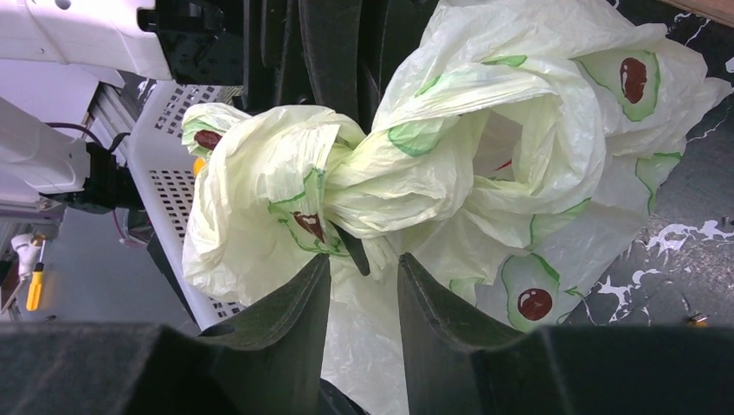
> The plastic bag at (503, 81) within 1.6 in of the fingers' ends?
no
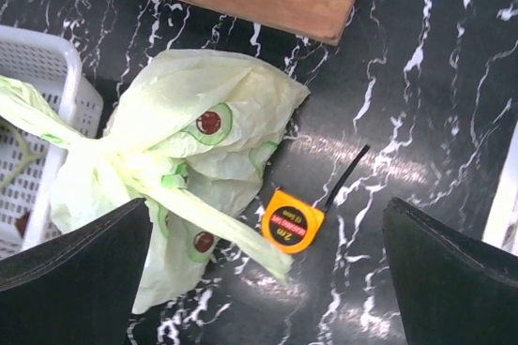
> The plastic bag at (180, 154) within 20 in of the fingers' ends?
yes
